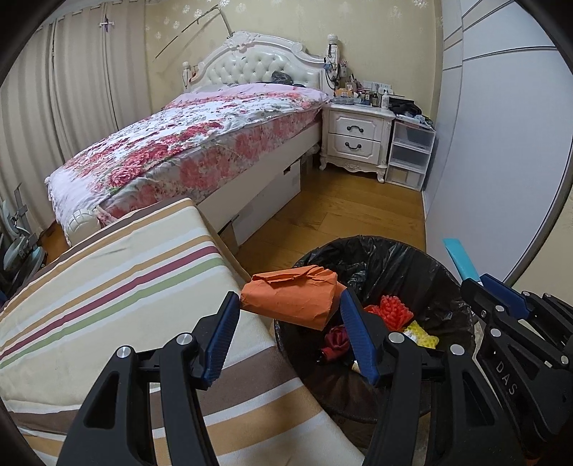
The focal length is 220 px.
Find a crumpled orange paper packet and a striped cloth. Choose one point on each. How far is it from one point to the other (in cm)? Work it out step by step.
Crumpled orange paper packet: at (290, 295), depth ≈ 11.2 cm
Striped cloth: at (107, 279), depth ≈ 19.3 cm
Difference in the image plane ≈ 21.9 cm
Depth difference = 19.3 - 11.2 = 8.1 cm
Straight-line distance = sqrt(difference in the image plane^2 + depth difference^2) = sqrt(21.9^2 + 8.1^2) = 23.3 cm
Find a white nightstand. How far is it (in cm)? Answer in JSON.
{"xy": [358, 139], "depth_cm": 144.6}
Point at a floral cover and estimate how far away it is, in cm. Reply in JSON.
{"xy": [200, 139], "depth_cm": 63.7}
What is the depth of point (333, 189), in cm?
152.6
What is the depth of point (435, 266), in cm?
28.8
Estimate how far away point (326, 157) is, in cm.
165.1
